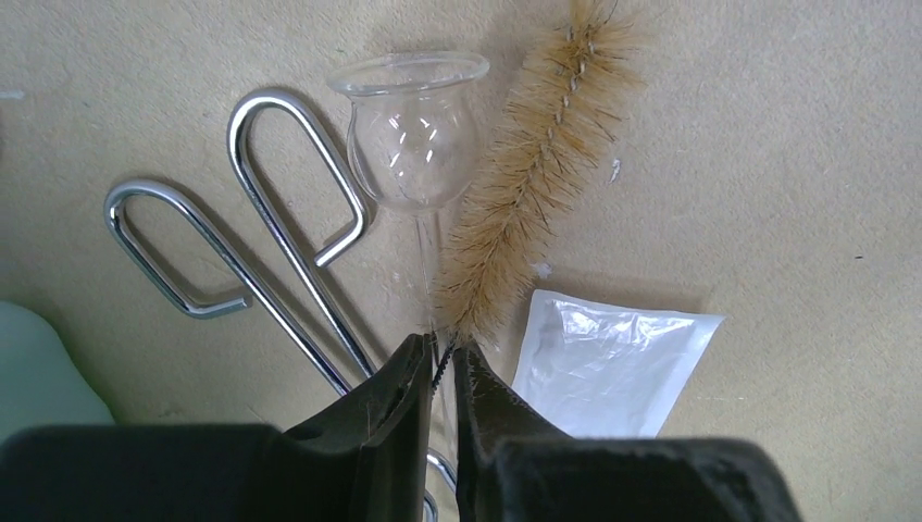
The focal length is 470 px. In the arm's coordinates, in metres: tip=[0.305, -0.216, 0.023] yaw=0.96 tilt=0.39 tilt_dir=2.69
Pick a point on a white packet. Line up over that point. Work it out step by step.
White packet: pixel (609, 356)
Going straight down, the gripper lands at: (446, 329)
Gap right in the picture: about 0.056 m
Gap up in the picture: about -0.010 m
Picture right, in the arm's axes = (cos(yaw), sin(yaw)) = (cos(0.96), sin(0.96)) = (0.574, 0.819)
Picture up, in the arm's axes = (-sin(yaw), cos(yaw)) = (-0.819, 0.574)
Move = gap right * picture right + gap up * picture up = 0.056 * (0.574, 0.819) + (-0.010) * (-0.819, 0.574) = (0.040, 0.040) m
Target = tip + move = (0.305, -0.216) + (0.040, 0.040) = (0.345, -0.176) m
Length of the move = sqrt(0.040^2 + 0.040^2) = 0.057 m
Lined up already (within 0.02 m)? 0.057 >= 0.02, so no
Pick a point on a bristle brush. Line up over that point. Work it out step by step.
Bristle brush: pixel (548, 149)
Going straight down, the gripper lands at: (446, 329)
Gap right in the picture: about 0.029 m
Gap up in the picture: about 0.059 m
Picture right, in the arm's axes = (cos(yaw), sin(yaw)) = (cos(0.96), sin(0.96)) = (0.574, 0.819)
Picture up, in the arm's axes = (-sin(yaw), cos(yaw)) = (-0.819, 0.574)
Move = gap right * picture right + gap up * picture up = 0.029 * (0.574, 0.819) + 0.059 * (-0.819, 0.574) = (-0.032, 0.058) m
Target = tip + move = (0.305, -0.216) + (-0.032, 0.058) = (0.273, -0.158) m
Length of the move = sqrt((-0.032)^2 + 0.058^2) = 0.066 m
Lined up already (within 0.02 m)? 0.066 >= 0.02, so no
